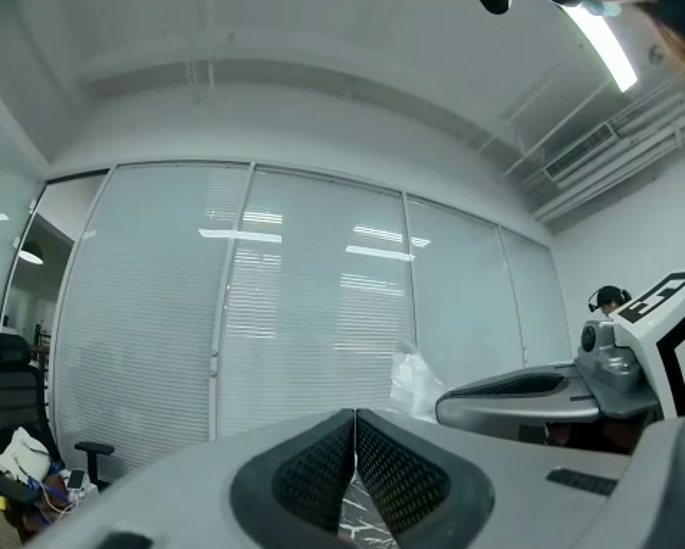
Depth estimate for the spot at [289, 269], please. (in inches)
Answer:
The spot at [289, 269] sits about 46.0 in away.
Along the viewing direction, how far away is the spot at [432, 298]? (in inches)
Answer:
About 52.2 in.
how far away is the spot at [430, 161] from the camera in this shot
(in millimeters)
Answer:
About 1838 mm.
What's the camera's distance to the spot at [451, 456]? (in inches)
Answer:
Estimated at 1.9 in.
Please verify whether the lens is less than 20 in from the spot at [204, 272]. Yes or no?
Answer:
No
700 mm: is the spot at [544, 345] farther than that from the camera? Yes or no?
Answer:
Yes
